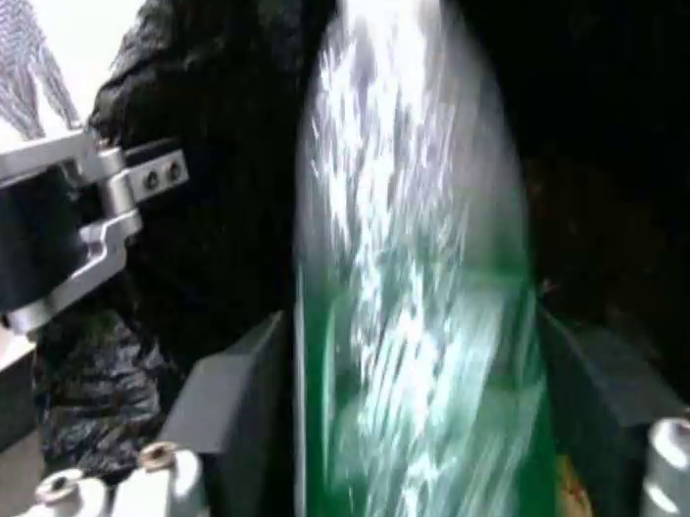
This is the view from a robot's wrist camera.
Prompt: For the spot at (58,6) and the spot at (240,148), whose distance to the camera is larger?
Response: spot at (58,6)

Prompt: Given the spot at (93,64) and the spot at (152,59), return the one farther from the camera.
Response: spot at (93,64)

Prompt: What's the range from the camera to the spot at (95,307) in cm? A rough figure will do.
Response: 18

Prompt: depth of the spot at (30,195)
Answer in cm. A rough figure will do.
Response: 15

Prompt: Along the viewing direction, how far away is the spot at (17,160) in cm? A rough figure will do.
Response: 15

Prompt: How far do you reckon the spot at (30,195) is from the spot at (240,148) in cm? A rough figure will do.
Response: 9

